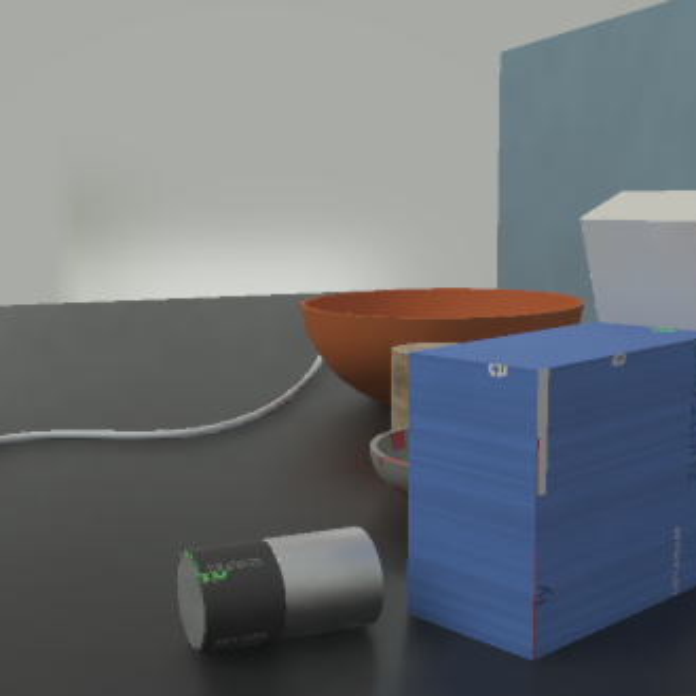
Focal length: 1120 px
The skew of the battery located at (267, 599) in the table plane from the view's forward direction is 65 degrees.
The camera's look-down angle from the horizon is 8 degrees.
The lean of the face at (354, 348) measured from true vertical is 23 degrees.
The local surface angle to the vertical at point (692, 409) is 0 degrees.
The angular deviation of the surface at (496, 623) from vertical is 0 degrees.
